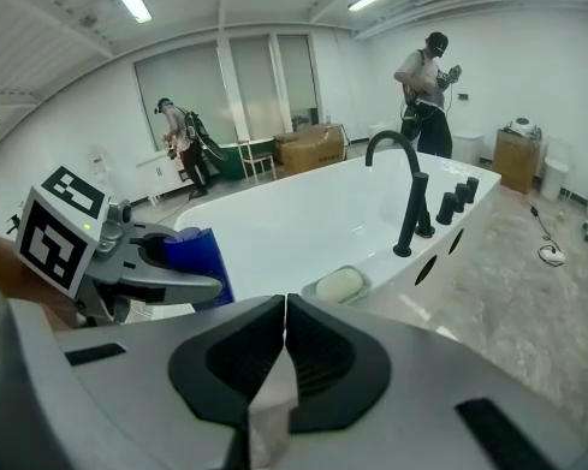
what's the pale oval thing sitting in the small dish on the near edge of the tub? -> it looks like a bar of soap.
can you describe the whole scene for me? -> it's a bright white room with a big white bathtub in the middle, fitted with black taps, and a gripper in the foreground. two people in caps are standing behind the tub with gear on them, and there are cardboard boxes around the room. a second gripper with black and white square markers is on the left, next to a blue object.
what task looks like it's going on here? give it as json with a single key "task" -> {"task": "using grippers to handle items at a bathtub, possibly cleaning it"}
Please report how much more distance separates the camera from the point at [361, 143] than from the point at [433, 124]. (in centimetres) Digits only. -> 263.5
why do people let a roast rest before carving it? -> resting helps the meat hold on to its juices when you slice it.
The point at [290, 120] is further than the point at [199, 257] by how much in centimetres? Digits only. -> 315.7
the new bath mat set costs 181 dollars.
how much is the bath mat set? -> it costs 181 dollars.
